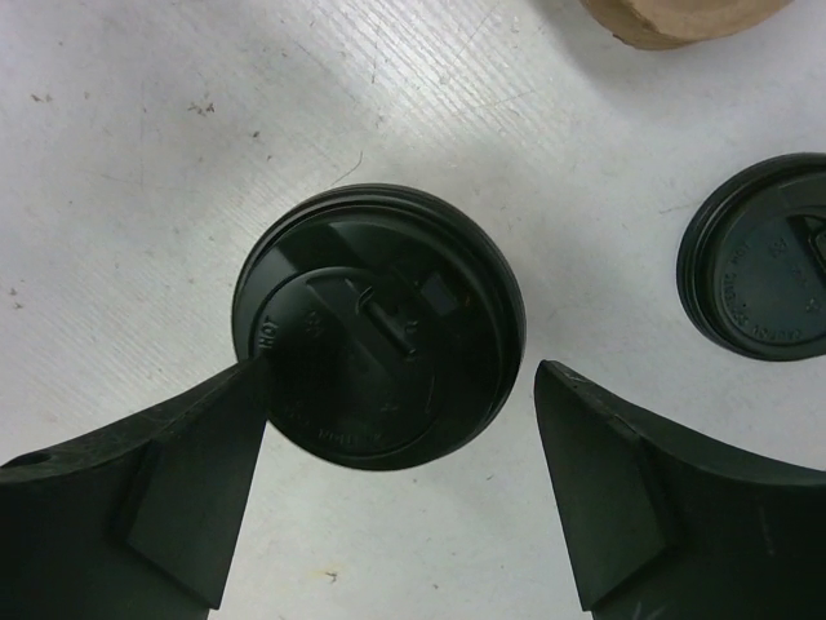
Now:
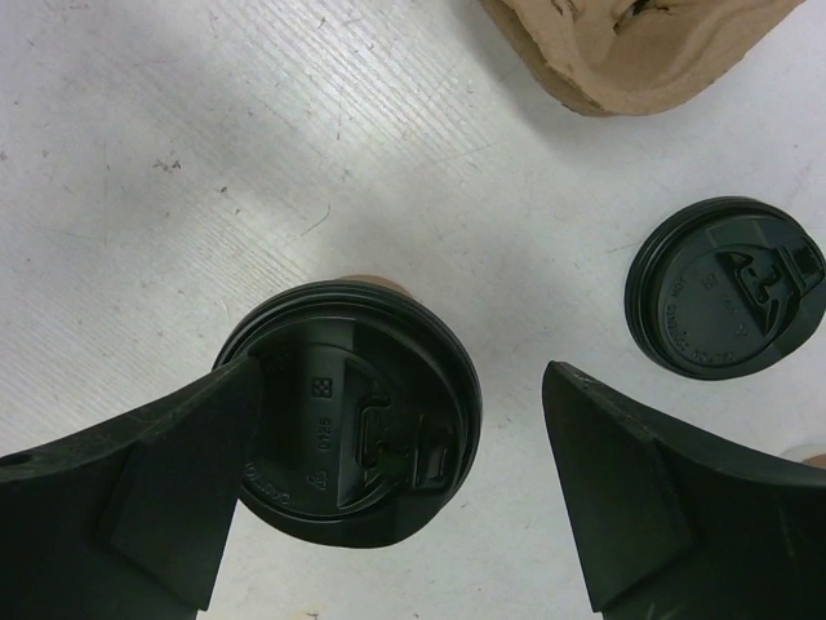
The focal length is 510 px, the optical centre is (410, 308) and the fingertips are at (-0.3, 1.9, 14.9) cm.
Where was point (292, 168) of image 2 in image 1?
[324, 113]
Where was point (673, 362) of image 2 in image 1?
[728, 338]
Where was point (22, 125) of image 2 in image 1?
[66, 66]
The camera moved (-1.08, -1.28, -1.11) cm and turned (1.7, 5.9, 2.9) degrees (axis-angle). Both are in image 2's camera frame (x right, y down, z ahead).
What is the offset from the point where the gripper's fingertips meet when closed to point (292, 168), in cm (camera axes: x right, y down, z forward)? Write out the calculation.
Same point in image 1: (324, 113)
Lens distortion: small
With the camera's turn undone = (324, 113) rotated by (-1.7, -5.9, -2.9) degrees = (260, 132)
Shift in y = 132 - 168 = -36 px
Pixels from centre = 132 - 308 = -176 px
Depth = (focal length * move down - pixels from centre * move ahead) / shift = (510 * (-1.28) - (-176) * (-1.11)) / (-36) = (-652.8 - 195.36) / (-36) = -848.16 / (-36) = 23.6 cm
Right of the camera = (x - centre x) * depth / focal length = (292 - 410) * 23.6 / 510 = -5.5 cm
Down from the camera = (y - centre y) * depth / focal length = (168 - 308) * 23.6 / 510 = -6.5 cm
From the fingertips = (right, down, depth) - fingertips = (-5.5, -6.5, 23.6) - (-0.3, 1.9, 14.9) = (-5.2, -8.4, 8.7) cm
Between the fingers? no
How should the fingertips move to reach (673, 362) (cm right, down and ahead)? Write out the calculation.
Same point in image 1: (728, 338)
Lens distortion: small
With the camera's turn undone = (728, 338) rotated by (-1.7, -5.9, -2.9) degrees = (661, 337)
Shift in y = 337 - 362 = -25 px
Pixels from centre = 337 - 308 = 29 px
Depth = (focal length * move down - pixels from centre * move ahead) / shift = (510 * (-1.28) - 29 * (-1.11)) / (-25) = (-652.8 - (-32.19)) / (-25) = -620.61 / (-25) = 24.8 cm
Right of the camera = (x - centre x) * depth / focal length = (673 - 410) * 24.8 / 510 = 12.8 cm
Down from the camera = (y - centre y) * depth / focal length = (362 - 308) * 24.8 / 510 = 2.6 cm
From the fingertips = (right, down, depth) - fingertips = (12.8, 2.6, 24.8) - (-0.3, 1.9, 14.9) = (13.1, 0.7, 9.9) cm
Between the fingers? no
